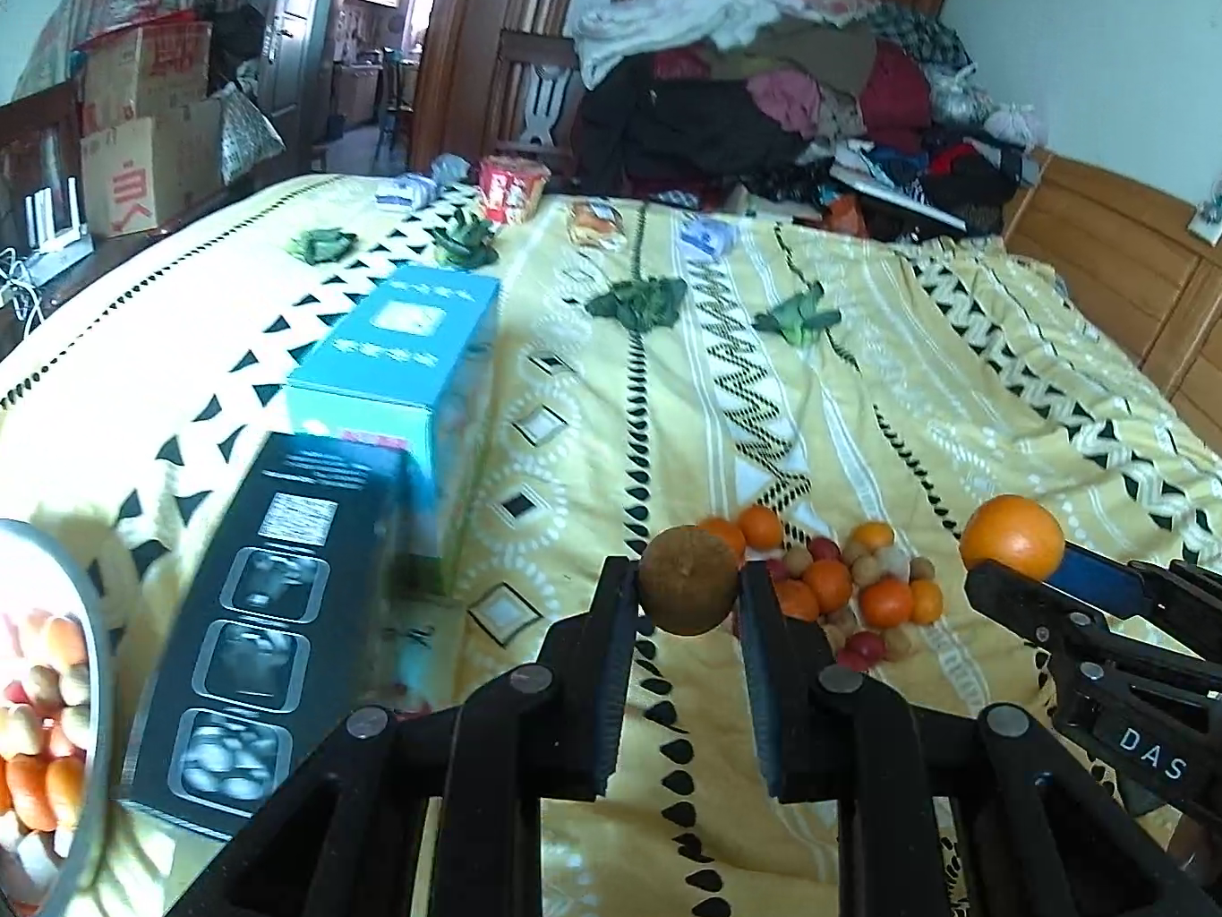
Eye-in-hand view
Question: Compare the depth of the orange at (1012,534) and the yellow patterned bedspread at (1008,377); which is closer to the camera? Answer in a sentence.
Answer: In this photo, of the orange at (1012,534) and the yellow patterned bedspread at (1008,377), the one closer to the camera is the orange.

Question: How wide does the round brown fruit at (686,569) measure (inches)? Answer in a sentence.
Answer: The round brown fruit at (686,569) is roughly 0.8 inches across.

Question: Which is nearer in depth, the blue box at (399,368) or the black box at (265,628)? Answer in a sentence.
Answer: In the comparison between the blue box at (399,368) and the black box at (265,628), the closer to the camera is the black box.

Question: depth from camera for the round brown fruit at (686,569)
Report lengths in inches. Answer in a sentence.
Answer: From the lens, the round brown fruit at (686,569) is about 4.4 inches away.

